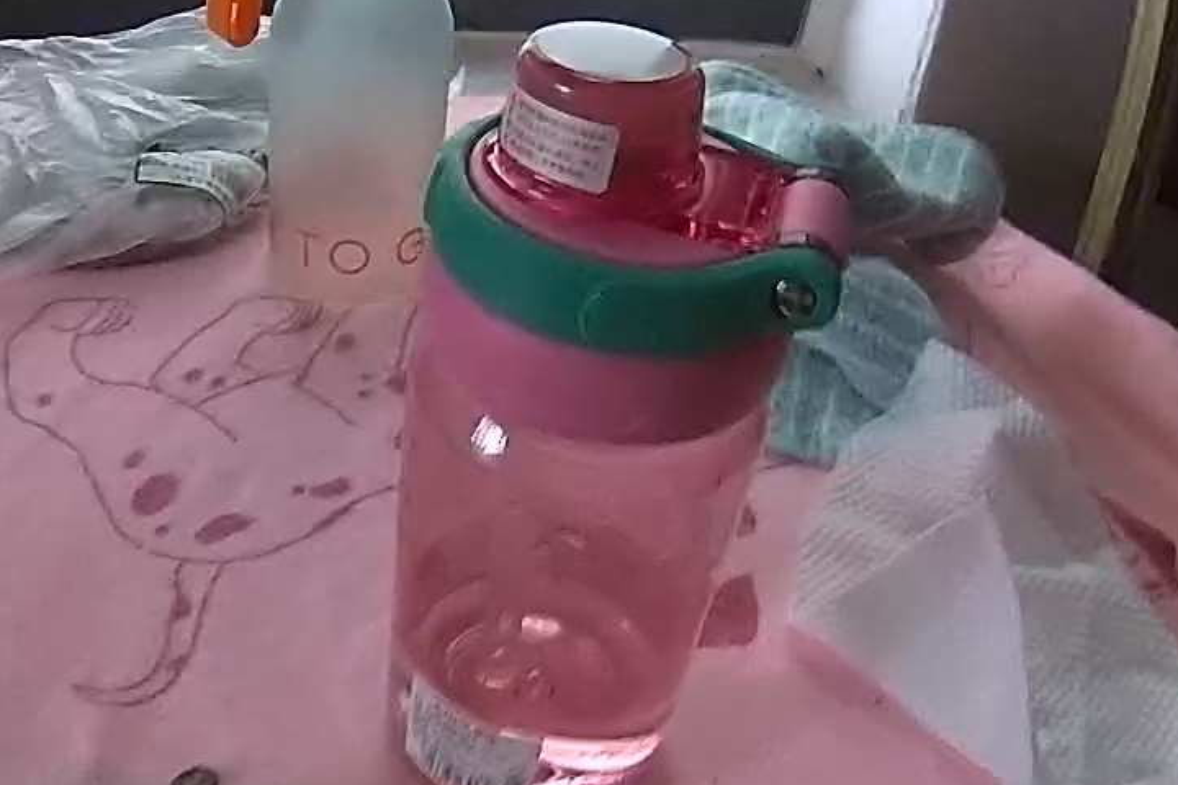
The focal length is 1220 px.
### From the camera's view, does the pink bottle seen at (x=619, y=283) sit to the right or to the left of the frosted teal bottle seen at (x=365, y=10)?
Right

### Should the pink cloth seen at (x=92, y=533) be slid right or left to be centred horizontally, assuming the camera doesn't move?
Right

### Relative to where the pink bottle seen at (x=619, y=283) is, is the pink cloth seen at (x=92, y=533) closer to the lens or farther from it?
Farther

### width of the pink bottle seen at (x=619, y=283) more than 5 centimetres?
Yes

